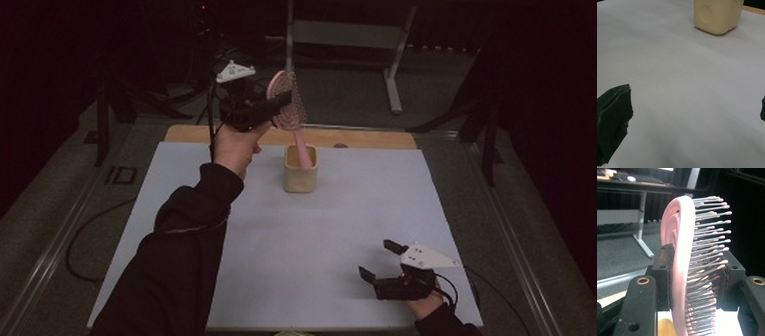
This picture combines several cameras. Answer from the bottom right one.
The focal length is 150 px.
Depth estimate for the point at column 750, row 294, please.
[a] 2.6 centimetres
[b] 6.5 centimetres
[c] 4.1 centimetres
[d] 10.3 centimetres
b

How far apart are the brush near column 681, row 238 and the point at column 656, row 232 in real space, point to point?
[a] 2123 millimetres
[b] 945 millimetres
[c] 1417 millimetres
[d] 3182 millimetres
a

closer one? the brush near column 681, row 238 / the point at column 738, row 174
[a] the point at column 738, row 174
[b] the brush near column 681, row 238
b

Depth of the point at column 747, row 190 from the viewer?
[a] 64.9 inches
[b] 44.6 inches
b

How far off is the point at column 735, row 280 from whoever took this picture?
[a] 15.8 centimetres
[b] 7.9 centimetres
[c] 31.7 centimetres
b

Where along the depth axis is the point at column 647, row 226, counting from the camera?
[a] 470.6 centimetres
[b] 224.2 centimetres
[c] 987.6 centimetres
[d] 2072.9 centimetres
b

